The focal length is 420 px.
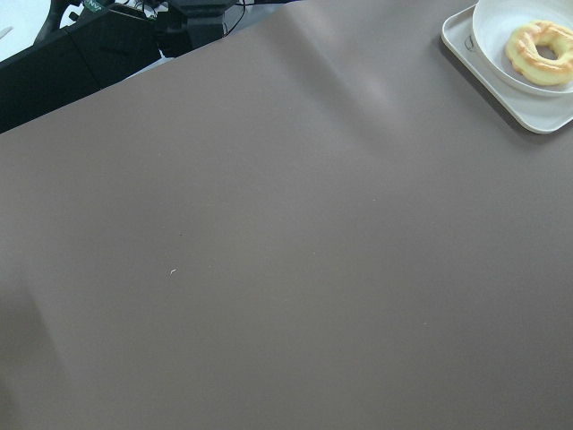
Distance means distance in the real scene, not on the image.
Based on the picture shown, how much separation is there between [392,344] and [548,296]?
193 millimetres

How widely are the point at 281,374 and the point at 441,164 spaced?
323 millimetres

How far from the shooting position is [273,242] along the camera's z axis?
486mm

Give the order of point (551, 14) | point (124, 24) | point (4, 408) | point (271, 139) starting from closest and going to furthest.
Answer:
point (4, 408) → point (271, 139) → point (124, 24) → point (551, 14)

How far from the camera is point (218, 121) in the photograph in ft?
1.78

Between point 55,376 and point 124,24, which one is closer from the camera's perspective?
point 55,376

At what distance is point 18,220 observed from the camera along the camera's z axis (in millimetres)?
483

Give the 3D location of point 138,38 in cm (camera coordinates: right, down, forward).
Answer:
(-21.5, -26.0, 60.3)

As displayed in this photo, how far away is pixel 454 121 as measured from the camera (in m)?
0.56

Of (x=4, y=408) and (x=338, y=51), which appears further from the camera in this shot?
(x=338, y=51)

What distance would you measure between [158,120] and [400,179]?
0.32 m

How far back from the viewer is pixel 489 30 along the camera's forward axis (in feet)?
1.99

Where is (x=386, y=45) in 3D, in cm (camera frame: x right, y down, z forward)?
(14.3, -24.7, 59.7)

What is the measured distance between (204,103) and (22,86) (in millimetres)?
236

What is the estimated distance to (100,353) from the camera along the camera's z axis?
0.44 metres

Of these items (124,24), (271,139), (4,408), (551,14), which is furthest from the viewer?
(551,14)

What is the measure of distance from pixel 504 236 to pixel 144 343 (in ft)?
1.41

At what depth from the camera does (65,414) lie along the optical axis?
0.41m

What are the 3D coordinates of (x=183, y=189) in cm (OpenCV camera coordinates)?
(-12.6, -3.4, 50.6)

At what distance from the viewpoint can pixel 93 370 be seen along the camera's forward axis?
1.410ft

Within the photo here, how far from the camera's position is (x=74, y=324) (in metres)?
0.45

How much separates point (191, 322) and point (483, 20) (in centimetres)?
58.2

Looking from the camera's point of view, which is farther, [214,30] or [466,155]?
[214,30]
